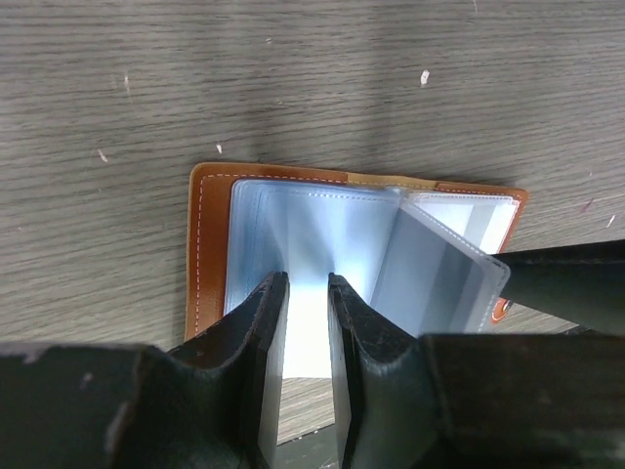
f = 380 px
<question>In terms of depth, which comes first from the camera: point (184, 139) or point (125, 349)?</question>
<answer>Point (125, 349).</answer>
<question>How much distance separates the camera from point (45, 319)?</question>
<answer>Approximately 12.9 centimeters.</answer>
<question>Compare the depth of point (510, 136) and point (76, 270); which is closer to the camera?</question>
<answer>Point (76, 270).</answer>
